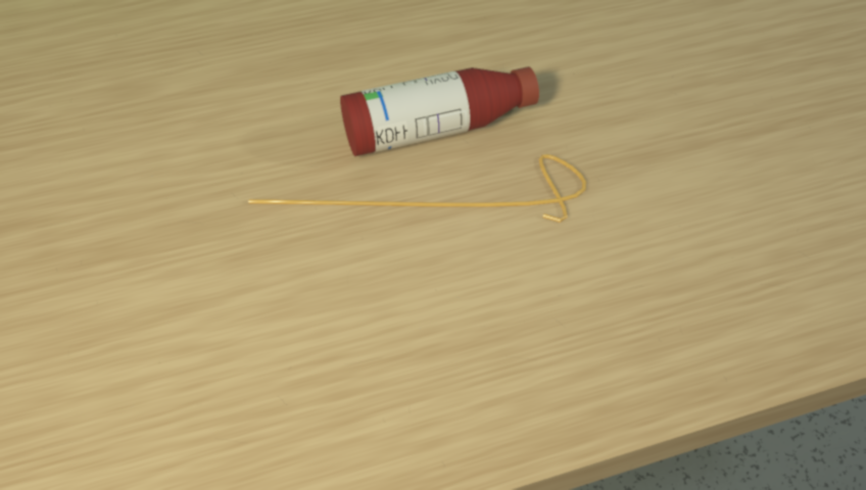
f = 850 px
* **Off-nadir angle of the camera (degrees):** 41
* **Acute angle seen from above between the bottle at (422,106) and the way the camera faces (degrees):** 73
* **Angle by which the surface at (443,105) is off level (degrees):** 50
